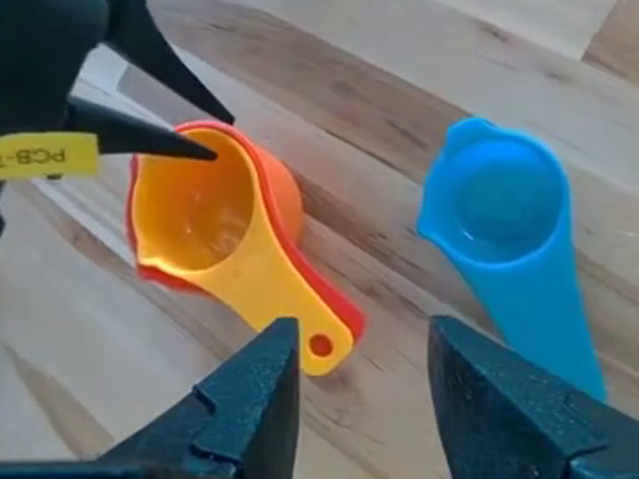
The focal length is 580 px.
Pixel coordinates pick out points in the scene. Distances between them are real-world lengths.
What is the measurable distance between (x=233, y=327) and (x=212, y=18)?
0.632 feet

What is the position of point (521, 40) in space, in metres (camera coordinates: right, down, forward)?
(0.100, -0.099, 0.286)

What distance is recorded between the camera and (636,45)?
266 millimetres

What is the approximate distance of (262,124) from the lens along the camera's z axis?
34.0 cm

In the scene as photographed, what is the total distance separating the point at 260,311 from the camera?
26.7cm

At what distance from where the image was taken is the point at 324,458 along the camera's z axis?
0.999 feet

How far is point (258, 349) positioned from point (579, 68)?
0.817 feet

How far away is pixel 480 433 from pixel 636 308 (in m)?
0.21

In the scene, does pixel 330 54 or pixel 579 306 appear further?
pixel 330 54

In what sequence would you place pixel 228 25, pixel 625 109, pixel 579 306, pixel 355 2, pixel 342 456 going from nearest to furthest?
pixel 579 306, pixel 625 109, pixel 342 456, pixel 355 2, pixel 228 25

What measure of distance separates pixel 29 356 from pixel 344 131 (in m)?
0.27

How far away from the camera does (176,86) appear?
25.1 centimetres

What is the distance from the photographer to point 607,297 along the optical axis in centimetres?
26.0

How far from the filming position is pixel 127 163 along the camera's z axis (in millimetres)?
377

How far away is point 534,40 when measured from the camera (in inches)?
11.19

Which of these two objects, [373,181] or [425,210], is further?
[373,181]

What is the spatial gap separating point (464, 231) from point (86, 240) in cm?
25.1

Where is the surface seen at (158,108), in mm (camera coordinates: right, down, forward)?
(-103, -84, 371)

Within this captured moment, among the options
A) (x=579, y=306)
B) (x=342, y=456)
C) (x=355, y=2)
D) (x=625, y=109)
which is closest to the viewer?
(x=579, y=306)

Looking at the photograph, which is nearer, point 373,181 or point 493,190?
point 493,190

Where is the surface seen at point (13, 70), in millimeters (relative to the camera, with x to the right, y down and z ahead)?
(-100, -55, 188)

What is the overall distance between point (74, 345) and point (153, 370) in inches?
2.59

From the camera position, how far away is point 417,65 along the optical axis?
30.6cm
